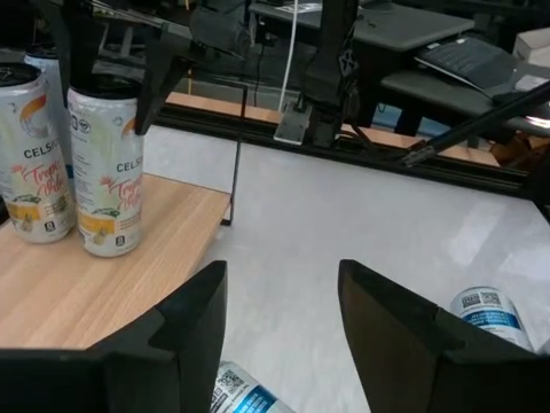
### How far does the camera sit from the surface at (290,54) (inches)? Number only.
38.4

### How far is the surface at (473,39) from where the picture was taken (inches)? Number only.
45.9

### How far is the surface at (290,54) away from the surface at (141,127) (inches)? Number only.
30.8

### camera distance: the surface at (141,127) less than the surface at (246,153)?
Yep

